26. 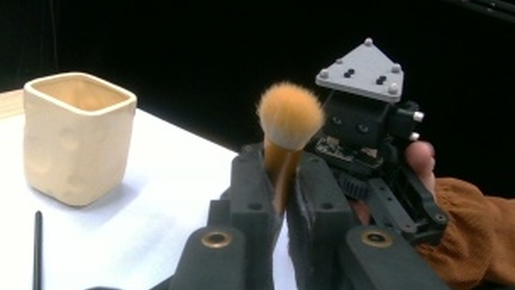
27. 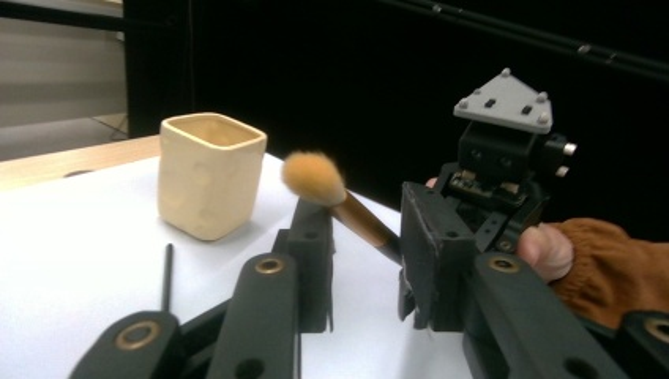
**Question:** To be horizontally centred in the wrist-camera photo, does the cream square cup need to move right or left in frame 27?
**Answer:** right

